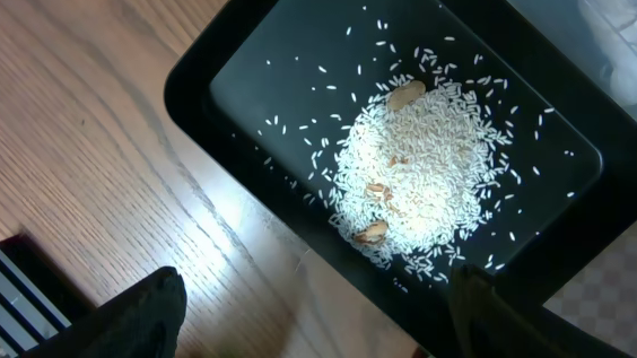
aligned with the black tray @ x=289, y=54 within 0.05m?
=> Yes.
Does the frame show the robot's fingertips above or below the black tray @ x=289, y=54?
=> The robot's fingertips appear below the black tray @ x=289, y=54 in the frame.
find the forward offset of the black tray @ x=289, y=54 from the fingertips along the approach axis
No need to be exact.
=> Depth-wise, along the approach, the black tray @ x=289, y=54 lies in front of the fingers by 8in.
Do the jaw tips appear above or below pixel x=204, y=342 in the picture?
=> The jaw tips appear above pixel x=204, y=342 in the picture.
